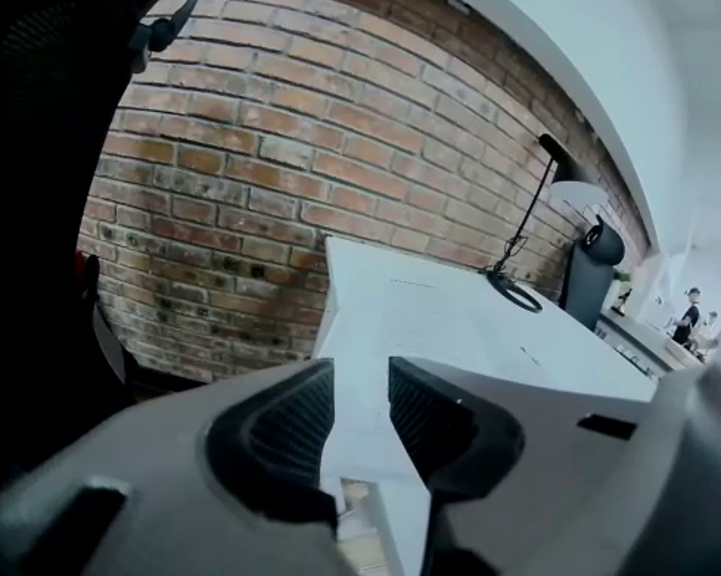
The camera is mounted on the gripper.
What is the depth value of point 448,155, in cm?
Close to 48.9 cm.
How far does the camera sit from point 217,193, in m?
I'd estimate 0.425 m.
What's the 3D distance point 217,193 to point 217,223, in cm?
Around 7.0 cm, point to point.
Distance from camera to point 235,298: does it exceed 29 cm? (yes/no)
yes
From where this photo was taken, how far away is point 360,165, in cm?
The camera is 46.3 cm from point 360,165.
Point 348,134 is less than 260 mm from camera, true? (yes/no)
no
